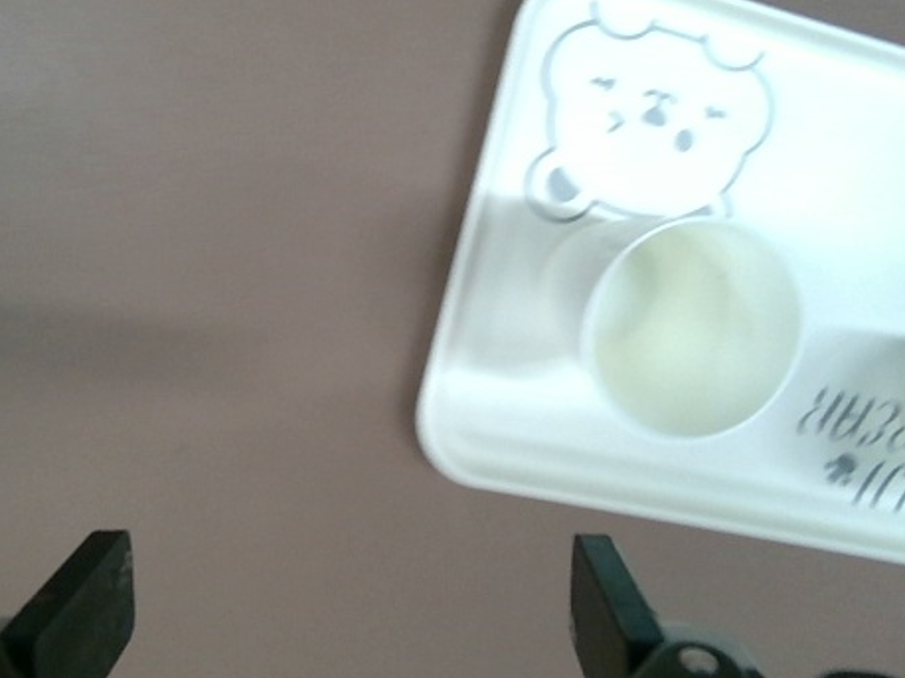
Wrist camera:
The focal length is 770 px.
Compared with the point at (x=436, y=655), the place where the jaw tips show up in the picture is higher.
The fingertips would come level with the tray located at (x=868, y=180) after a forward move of 7 in.
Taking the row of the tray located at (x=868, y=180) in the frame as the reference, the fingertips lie below it.
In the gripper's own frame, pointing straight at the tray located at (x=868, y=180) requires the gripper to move up.
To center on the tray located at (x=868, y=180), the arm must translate right.
